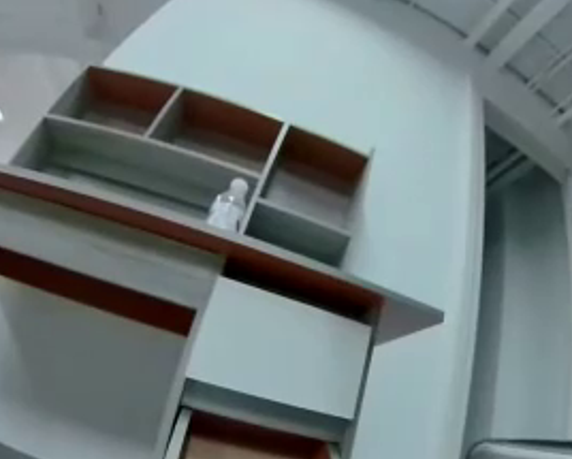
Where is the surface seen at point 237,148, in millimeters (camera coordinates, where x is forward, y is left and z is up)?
(1005, 143, 243)

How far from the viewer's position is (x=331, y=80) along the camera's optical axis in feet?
4.150

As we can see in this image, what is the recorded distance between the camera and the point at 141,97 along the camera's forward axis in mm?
953

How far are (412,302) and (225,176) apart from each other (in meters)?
0.595

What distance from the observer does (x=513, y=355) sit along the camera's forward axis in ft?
5.291

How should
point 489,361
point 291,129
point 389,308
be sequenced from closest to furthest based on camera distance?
point 389,308 → point 291,129 → point 489,361

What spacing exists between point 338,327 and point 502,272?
2239 millimetres

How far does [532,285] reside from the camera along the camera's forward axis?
5.753ft

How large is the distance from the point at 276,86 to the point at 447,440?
4.255ft

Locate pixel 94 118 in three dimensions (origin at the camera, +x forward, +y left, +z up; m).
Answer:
(0.958, 0.568, 0.355)

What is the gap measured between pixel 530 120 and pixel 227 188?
5.999 ft

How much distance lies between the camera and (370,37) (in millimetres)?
1500

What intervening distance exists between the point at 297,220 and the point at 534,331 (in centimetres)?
177.8

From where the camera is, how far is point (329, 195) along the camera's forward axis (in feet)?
3.279

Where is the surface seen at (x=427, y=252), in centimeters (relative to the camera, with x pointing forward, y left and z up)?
(100.8, -46.3, -6.1)

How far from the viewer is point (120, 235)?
1.279 feet

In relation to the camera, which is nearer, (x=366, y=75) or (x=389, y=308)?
(x=389, y=308)

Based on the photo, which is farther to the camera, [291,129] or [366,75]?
[366,75]

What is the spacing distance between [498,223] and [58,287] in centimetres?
273.7

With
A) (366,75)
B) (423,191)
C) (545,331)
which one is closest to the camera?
(423,191)

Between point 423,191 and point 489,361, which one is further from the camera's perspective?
point 489,361

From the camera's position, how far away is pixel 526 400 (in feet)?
4.519

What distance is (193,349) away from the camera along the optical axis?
1.076 ft
